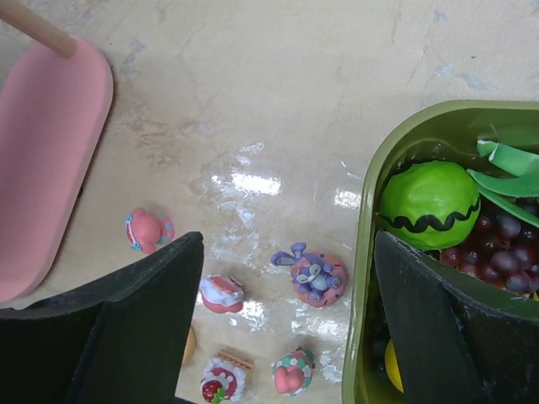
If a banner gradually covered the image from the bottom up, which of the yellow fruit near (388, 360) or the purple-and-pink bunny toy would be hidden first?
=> The yellow fruit
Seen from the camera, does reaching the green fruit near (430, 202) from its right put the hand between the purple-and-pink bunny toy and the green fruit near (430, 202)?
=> No
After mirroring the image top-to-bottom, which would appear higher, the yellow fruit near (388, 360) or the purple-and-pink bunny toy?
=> The yellow fruit
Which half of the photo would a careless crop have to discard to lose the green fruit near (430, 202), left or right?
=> Right
